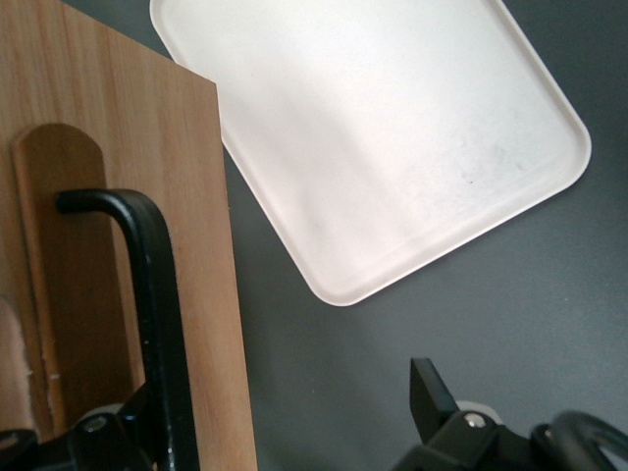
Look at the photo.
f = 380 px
How far away from the viewer does pixel x=481, y=344 sit?
=> around 13.7 in
I want to know how far pixel x=260, y=241 is from the camera.
=> around 15.8 in
From the camera's point of view, how much farther is pixel x=231, y=281 than pixel x=169, y=64?
=> around 1.2 in
From the camera, how far is pixel x=505, y=187?
=> around 12.7 in
Would pixel x=272, y=426 be more than 40 in from the camera in this shot?
=> no
